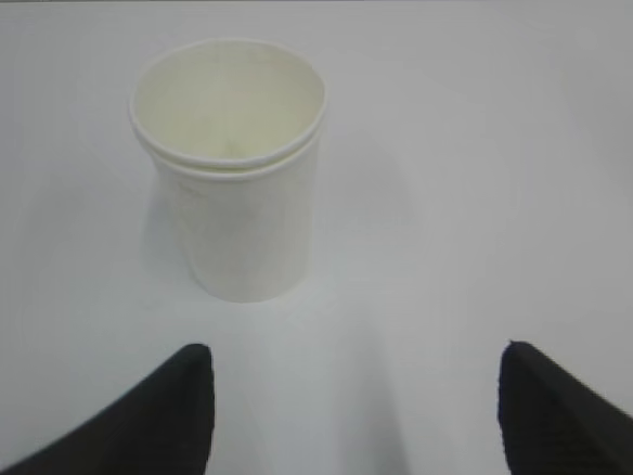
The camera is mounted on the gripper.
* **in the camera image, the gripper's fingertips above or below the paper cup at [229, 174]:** below
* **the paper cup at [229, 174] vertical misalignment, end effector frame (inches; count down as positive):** -1.3
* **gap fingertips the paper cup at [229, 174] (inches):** 3.2
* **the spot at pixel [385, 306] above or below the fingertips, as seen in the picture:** above
